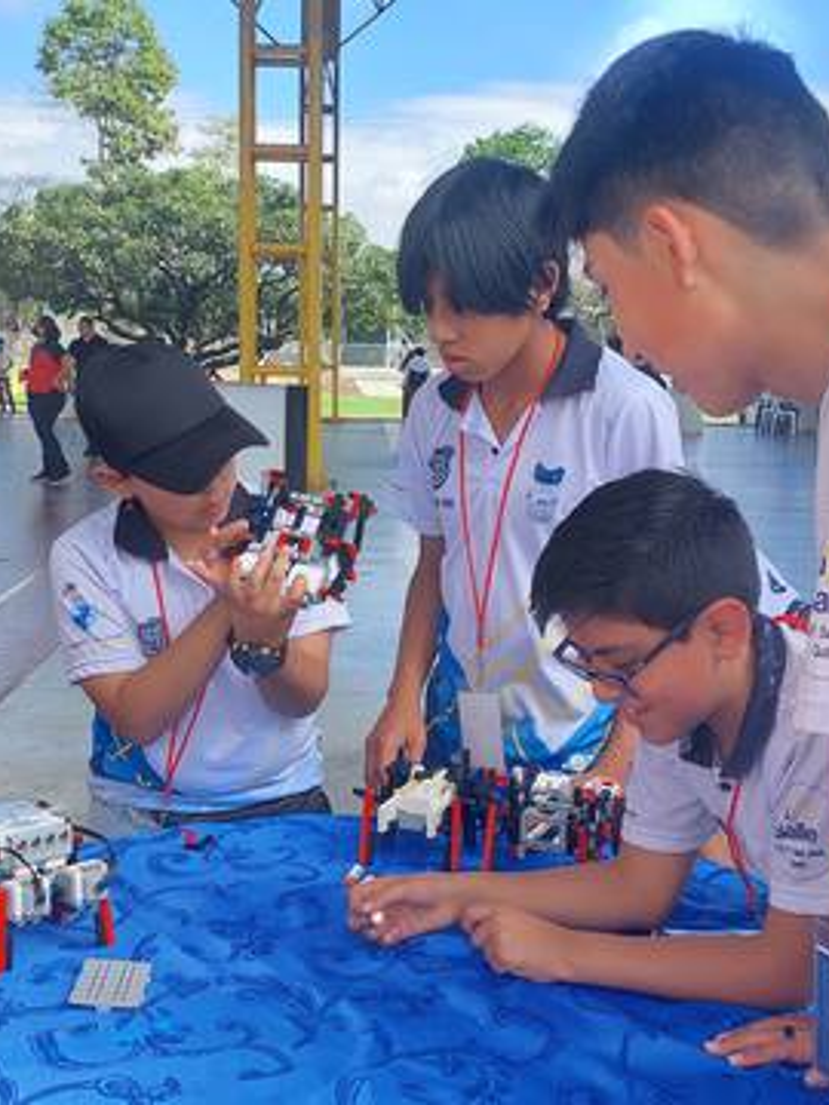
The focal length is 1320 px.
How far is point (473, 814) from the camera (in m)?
1.80
